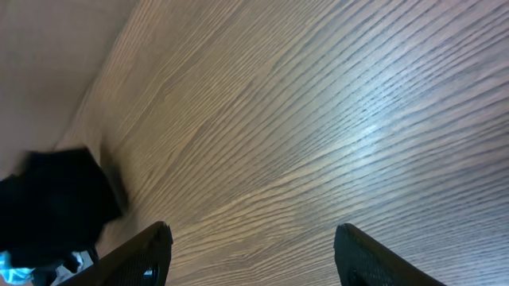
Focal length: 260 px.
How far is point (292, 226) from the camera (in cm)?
31.5
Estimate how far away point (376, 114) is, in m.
0.247
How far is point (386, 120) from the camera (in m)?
0.243
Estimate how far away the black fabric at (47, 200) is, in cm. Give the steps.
Real span ~ 18.8 cm
Edges: (28, 157), (70, 252)
Span in pixels = sqrt((70 - 28)**2 + (252 - 157)**2) = 104 px
Distance = focal length * real span / span in pixels = 260 * 18.8 / 104 = 47.0 cm
